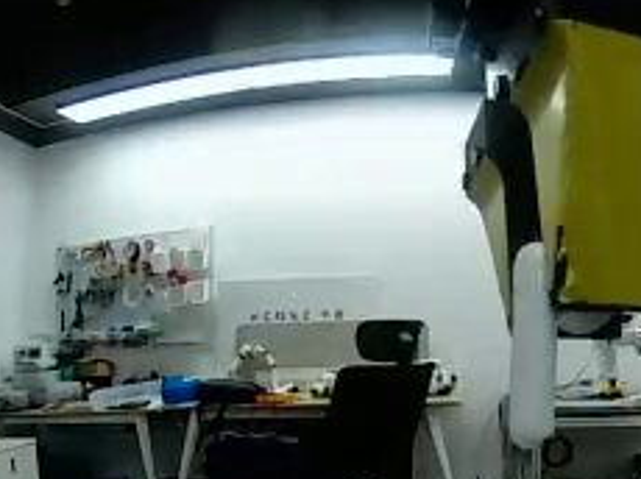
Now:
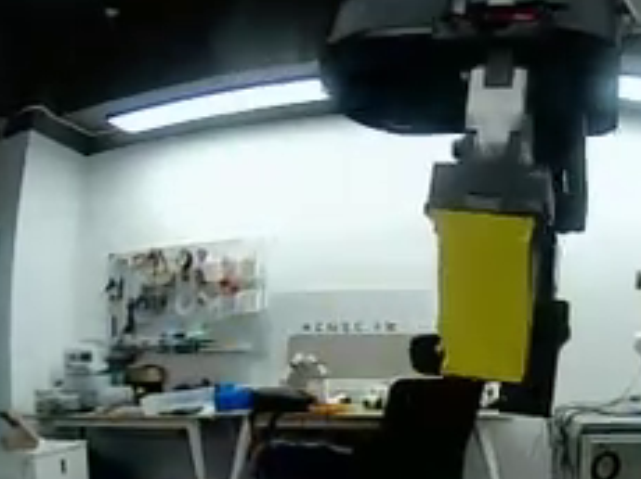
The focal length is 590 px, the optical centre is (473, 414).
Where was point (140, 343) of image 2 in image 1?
[89, 338]
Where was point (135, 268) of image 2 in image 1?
[83, 261]
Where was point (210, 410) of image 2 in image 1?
[158, 404]
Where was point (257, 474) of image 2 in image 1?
[206, 468]
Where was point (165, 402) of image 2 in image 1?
[113, 396]
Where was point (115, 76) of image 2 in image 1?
[66, 66]
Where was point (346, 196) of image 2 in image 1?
[293, 183]
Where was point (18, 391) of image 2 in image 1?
out of view
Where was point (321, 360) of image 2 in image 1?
[269, 350]
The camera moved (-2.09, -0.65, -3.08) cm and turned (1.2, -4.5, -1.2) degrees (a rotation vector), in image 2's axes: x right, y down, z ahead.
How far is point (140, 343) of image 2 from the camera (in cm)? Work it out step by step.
Match in image 1: (89, 338)
Lens distortion: too large to triangulate
Depth: about 322.7 cm
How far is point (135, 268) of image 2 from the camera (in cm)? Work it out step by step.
Match in image 1: (83, 261)
Lens distortion: too large to triangulate
Depth: about 321.2 cm
